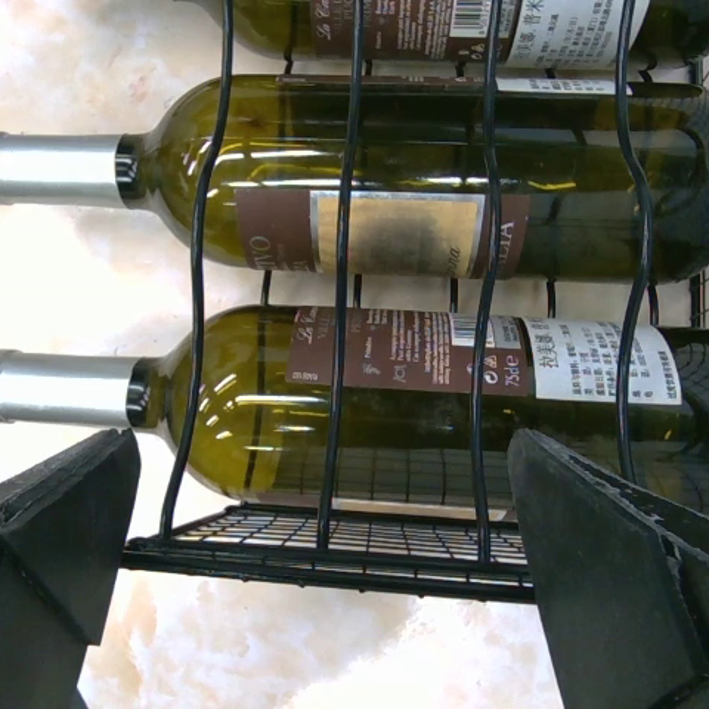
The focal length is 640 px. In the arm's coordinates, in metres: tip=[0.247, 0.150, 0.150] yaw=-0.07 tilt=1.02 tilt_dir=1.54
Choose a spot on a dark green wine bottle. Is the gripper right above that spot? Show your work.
Dark green wine bottle: pixel (557, 33)
Spot straight below the gripper: (327, 448)
Gap right in the picture: about 0.084 m
Gap up in the picture: about 0.157 m
Picture right, in the arm's axes = (cos(yaw), sin(yaw)) = (cos(-0.07), sin(-0.07)) = (0.998, -0.070)
Picture up, in the arm's axes = (-sin(yaw), cos(yaw)) = (0.070, 0.998)
Move = gap right * picture right + gap up * picture up = 0.084 * (0.998, -0.070) + 0.157 * (0.070, 0.998) = (0.095, 0.151) m
Target = tip + move = (0.247, 0.150) + (0.095, 0.151) = (0.342, 0.301) m
Length of the move = sqrt(0.095^2 + 0.151^2) = 0.178 m
Lined up (within 0.02 m)? 0.178 >= 0.02, so no
